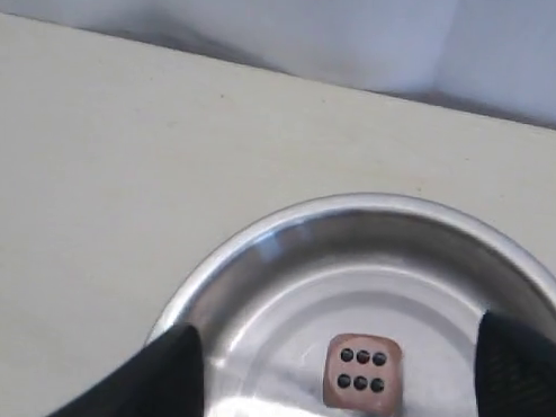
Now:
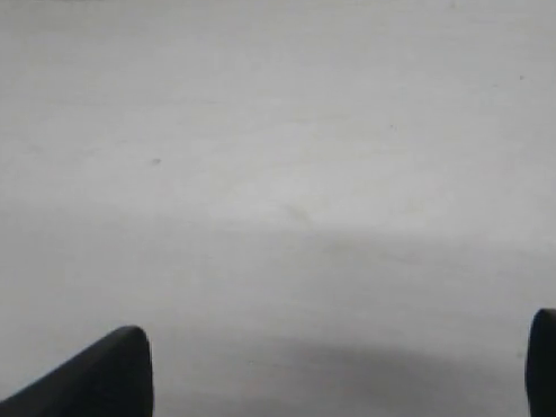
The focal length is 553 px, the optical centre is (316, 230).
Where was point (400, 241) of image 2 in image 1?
out of view
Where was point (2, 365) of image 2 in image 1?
out of view
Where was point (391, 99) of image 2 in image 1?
out of view
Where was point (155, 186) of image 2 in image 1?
out of view
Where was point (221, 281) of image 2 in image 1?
out of view
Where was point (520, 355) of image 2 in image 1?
on the gripper
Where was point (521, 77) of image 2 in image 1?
out of view
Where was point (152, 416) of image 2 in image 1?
on the gripper
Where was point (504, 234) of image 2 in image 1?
out of view
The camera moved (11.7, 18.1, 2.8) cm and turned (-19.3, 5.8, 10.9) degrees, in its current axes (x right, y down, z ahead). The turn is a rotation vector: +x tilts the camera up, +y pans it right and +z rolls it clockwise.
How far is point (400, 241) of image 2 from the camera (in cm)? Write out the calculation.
In image 1: out of view, so can't triangulate
Estimated depth ≈ 21.5 cm
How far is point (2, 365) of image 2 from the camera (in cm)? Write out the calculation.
In image 1: out of view, so can't triangulate
Estimated depth ≈ 22.6 cm
